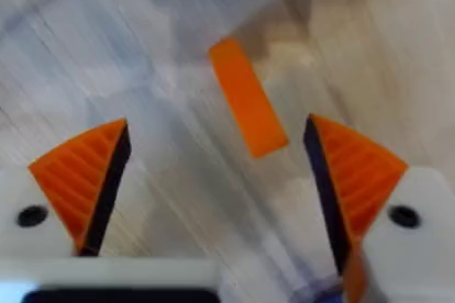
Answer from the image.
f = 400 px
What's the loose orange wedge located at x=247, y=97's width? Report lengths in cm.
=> approximately 1.9 centimetres
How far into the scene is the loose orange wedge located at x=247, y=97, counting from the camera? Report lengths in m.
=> approximately 0.199 metres
